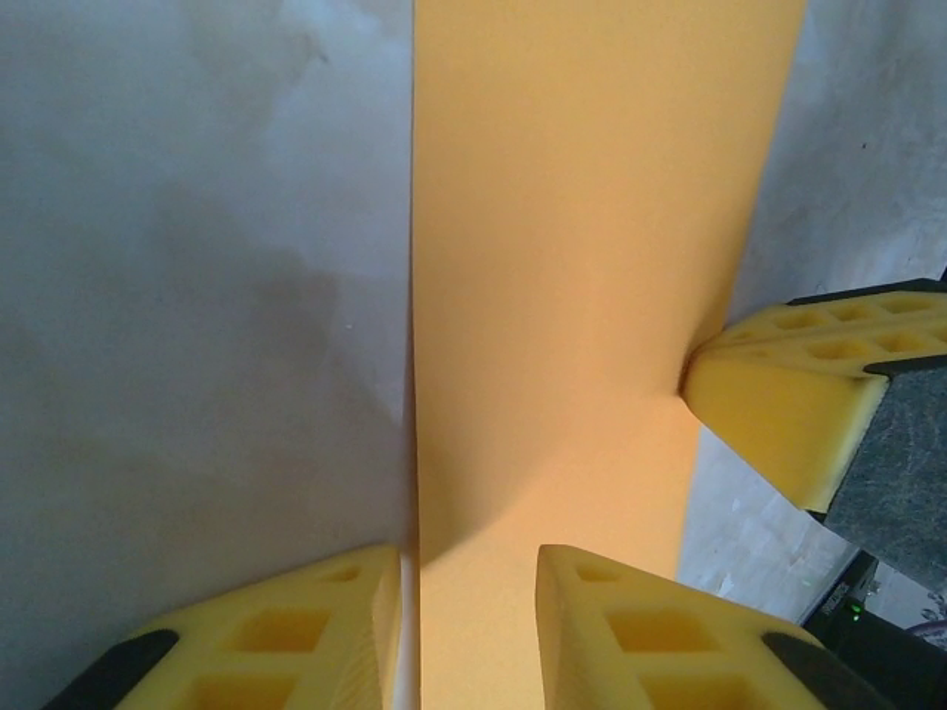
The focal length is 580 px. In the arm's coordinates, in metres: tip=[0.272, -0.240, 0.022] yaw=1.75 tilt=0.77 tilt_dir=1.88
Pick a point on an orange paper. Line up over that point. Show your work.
Orange paper: pixel (592, 296)
Going straight down, the gripper lands at: (436, 548)
Gap right in the image ≈ 0.037 m
Gap up in the image ≈ 0.038 m
Image right, in the arm's axes = (cos(yaw), sin(yaw)) = (cos(1.75), sin(1.75)) = (-0.178, 0.984)
Image up, in the arm's axes = (-sin(yaw), cos(yaw)) = (-0.984, -0.178)
Move = gap right * image right + gap up * image up = 0.037 * (-0.178, 0.984) + 0.038 * (-0.984, -0.178) = (-0.044, 0.030) m
New position = tip + move = (0.272, -0.240) + (-0.044, 0.030) = (0.228, -0.210) m
Distance to move = sqrt((-0.044)^2 + 0.030^2) = 0.053 m
Lined up to begin with (within 0.02 m)? 0.053 >= 0.02, so no
